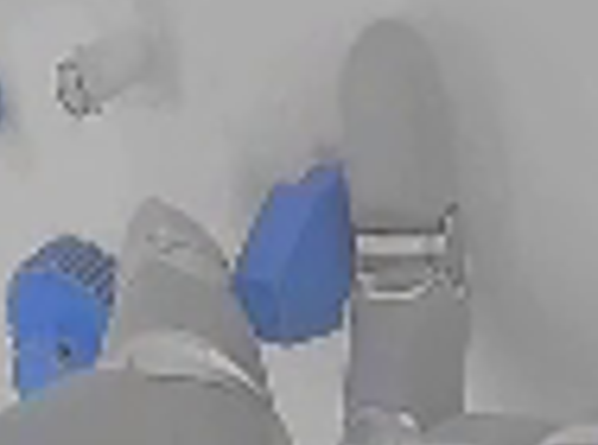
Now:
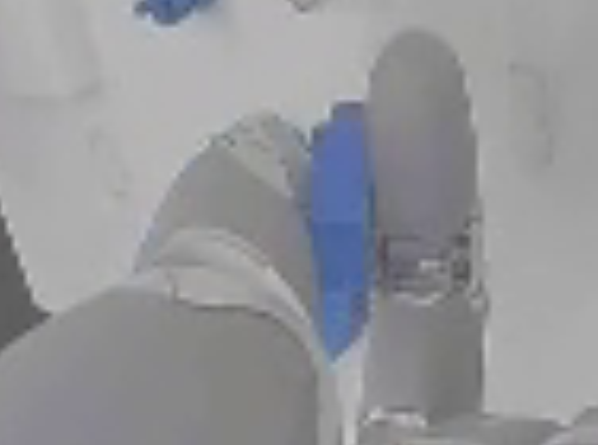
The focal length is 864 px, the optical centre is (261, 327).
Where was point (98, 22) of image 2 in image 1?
out of view
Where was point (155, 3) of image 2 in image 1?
out of view
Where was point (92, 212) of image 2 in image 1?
out of view
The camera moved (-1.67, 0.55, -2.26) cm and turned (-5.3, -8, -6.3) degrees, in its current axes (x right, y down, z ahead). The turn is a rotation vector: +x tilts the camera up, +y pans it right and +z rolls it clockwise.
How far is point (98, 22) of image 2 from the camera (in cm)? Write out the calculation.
In image 1: out of view, so can't triangulate
Depth ≈ 28.4 cm
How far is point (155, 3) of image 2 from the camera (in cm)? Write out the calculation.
In image 1: out of view, so can't triangulate
Depth ≈ 22.2 cm
